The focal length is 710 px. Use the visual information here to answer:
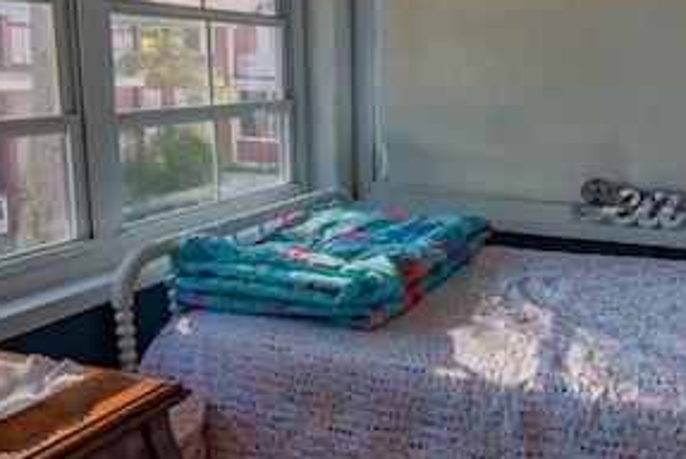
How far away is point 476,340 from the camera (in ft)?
5.12

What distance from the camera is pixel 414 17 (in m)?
2.57

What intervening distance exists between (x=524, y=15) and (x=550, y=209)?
683mm

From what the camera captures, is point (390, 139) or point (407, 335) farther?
point (390, 139)

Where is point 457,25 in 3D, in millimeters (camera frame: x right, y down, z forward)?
(421, -740, 2496)

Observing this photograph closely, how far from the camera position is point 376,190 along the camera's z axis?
9.12 feet

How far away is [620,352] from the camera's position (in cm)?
144

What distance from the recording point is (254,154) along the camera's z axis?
2.58 metres

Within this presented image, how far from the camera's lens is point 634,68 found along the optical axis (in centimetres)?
222

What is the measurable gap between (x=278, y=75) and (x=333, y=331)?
1.30 m

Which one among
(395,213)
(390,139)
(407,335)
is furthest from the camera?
(390,139)

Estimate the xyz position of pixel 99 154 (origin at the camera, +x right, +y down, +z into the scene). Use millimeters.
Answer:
(-605, -198, 1919)

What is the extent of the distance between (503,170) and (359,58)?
0.71 meters

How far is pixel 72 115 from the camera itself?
1851 millimetres

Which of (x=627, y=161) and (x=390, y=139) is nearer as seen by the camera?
(x=627, y=161)

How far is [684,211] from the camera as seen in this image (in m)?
2.22

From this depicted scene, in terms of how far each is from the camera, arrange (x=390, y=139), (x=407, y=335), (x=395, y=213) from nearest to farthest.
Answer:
1. (x=407, y=335)
2. (x=395, y=213)
3. (x=390, y=139)

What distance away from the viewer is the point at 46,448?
104 centimetres

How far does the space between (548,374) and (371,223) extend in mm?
901

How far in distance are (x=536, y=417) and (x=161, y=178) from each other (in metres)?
1.32

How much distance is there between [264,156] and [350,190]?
0.37 metres

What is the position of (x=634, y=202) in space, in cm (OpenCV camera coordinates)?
(97, -9, 226)
